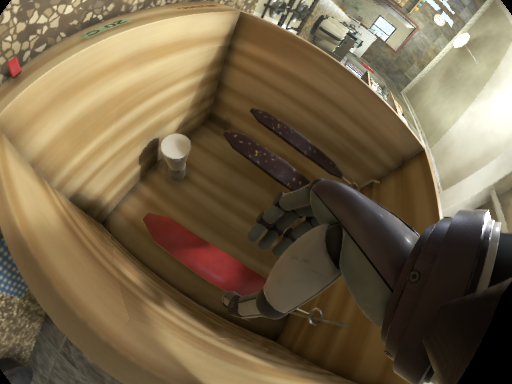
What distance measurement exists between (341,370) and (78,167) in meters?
0.42

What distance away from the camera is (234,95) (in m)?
0.38

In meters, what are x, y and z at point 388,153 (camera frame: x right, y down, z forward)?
(0.256, -0.074, 0.295)

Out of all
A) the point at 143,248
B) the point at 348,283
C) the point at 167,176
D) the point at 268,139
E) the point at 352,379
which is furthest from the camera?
the point at 268,139

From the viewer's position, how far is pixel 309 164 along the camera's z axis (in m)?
0.42

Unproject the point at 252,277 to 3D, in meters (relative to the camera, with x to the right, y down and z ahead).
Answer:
(-0.004, 0.093, 0.190)

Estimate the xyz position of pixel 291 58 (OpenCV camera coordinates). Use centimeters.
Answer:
(6.1, -22.9, 26.1)

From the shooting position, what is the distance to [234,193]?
1.307ft

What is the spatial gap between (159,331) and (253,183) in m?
0.37

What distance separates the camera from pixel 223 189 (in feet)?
1.29

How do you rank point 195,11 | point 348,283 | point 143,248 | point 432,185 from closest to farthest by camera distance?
point 348,283
point 195,11
point 432,185
point 143,248

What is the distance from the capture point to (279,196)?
179 millimetres

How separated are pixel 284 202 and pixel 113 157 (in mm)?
255

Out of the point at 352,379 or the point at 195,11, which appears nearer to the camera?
the point at 352,379

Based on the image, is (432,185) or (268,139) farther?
(268,139)

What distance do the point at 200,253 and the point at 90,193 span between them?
8.15 inches

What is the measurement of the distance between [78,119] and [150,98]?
0.388 feet

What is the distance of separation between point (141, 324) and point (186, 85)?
339 millimetres

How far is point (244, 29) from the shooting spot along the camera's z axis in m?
0.25

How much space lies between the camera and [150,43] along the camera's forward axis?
0.482ft

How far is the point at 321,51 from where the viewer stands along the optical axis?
22.9 cm

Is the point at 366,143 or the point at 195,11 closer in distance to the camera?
the point at 195,11

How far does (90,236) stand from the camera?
13.9 cm
